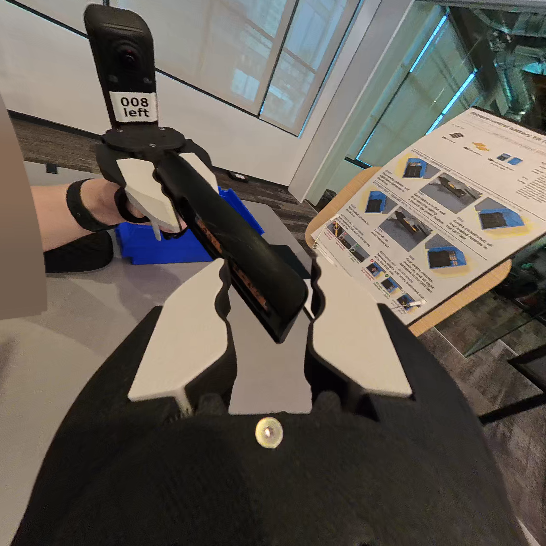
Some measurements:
range to pixel (447, 268):
0.39 m
pixel (423, 94) z-depth:
3.86 m
pixel (534, 27) depth from viewpoint:
2.35 m
depth at pixel (345, 283):
0.10 m
lens-to-pixel (508, 76) distance:
3.42 m
